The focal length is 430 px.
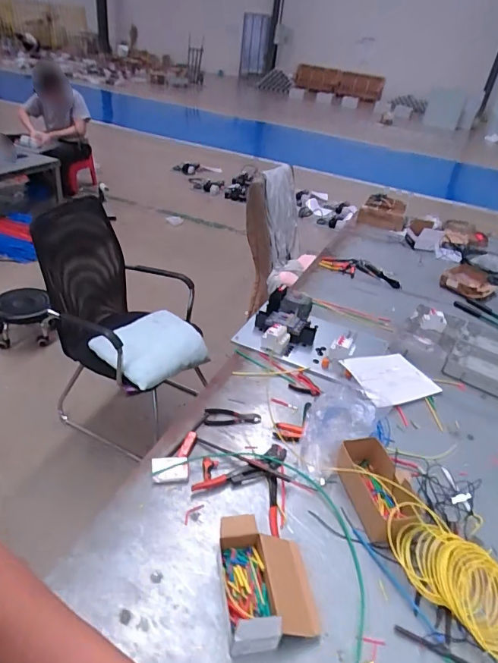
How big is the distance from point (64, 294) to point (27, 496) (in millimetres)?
825

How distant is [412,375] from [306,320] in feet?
1.329

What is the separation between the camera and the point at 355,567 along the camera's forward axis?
3.032 ft

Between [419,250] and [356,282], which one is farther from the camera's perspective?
[419,250]

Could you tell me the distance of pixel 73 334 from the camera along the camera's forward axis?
5.477ft

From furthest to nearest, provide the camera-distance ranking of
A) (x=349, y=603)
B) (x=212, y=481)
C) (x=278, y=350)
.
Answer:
(x=278, y=350)
(x=212, y=481)
(x=349, y=603)

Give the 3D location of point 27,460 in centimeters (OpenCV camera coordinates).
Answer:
(-91.5, 53.5, 179.4)

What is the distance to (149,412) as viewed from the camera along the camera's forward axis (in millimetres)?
1888

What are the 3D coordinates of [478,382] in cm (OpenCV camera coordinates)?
(76.0, 17.0, 143.5)

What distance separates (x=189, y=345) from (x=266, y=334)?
37.9 centimetres

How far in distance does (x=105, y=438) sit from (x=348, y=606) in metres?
1.269

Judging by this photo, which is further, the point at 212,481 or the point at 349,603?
the point at 212,481

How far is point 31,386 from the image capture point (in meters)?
2.002

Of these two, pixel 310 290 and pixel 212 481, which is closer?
pixel 212 481

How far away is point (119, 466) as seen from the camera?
1.782 metres

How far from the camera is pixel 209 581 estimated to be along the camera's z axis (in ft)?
2.836

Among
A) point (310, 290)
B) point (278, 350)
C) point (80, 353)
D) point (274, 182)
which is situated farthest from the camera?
point (274, 182)

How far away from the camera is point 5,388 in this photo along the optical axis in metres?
2.024

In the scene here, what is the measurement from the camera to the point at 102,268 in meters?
1.881

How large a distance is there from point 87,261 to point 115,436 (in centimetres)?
74.2

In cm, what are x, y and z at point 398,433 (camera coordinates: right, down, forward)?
(42.3, 28.9, 122.9)

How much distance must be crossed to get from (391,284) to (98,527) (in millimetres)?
1543

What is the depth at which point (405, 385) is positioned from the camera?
1399 millimetres
